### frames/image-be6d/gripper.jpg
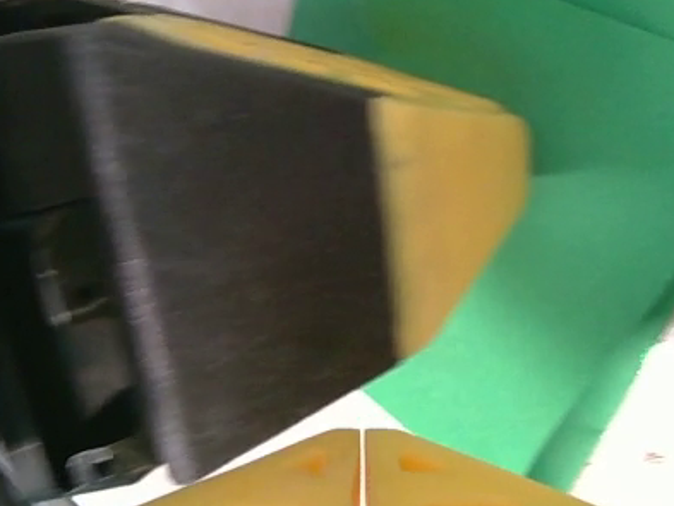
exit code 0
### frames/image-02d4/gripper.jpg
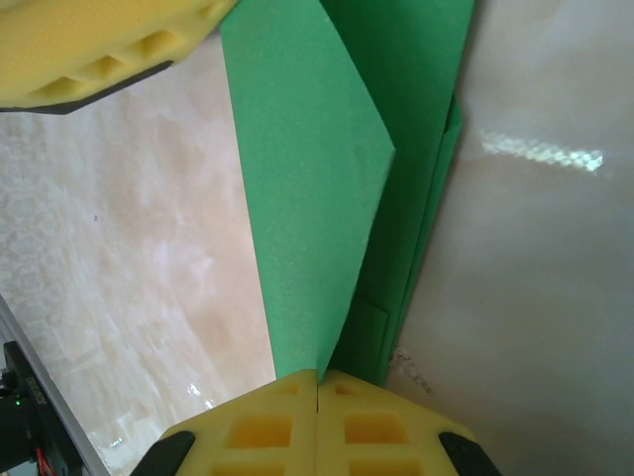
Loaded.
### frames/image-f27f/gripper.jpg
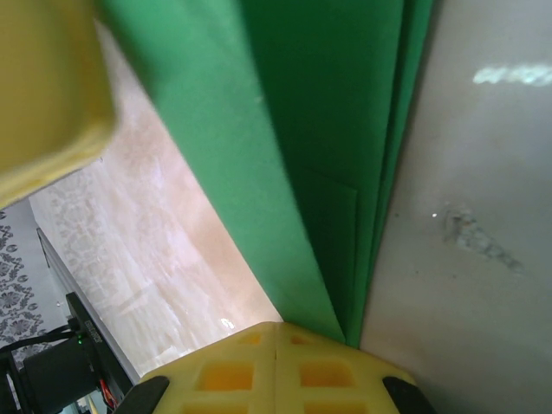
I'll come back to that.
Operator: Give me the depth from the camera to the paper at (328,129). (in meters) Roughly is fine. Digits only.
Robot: 0.06
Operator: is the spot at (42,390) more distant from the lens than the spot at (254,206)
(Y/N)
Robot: Y
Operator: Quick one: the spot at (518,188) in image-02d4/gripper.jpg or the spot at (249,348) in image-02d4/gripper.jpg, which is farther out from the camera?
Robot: spot at (249,348) in image-02d4/gripper.jpg
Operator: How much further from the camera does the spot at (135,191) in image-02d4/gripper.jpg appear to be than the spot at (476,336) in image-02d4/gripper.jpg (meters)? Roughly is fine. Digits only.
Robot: 0.09
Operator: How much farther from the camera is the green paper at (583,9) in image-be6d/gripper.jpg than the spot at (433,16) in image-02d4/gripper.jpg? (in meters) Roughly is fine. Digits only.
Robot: 0.03
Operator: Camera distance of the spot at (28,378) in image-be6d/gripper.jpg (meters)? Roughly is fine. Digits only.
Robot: 0.08
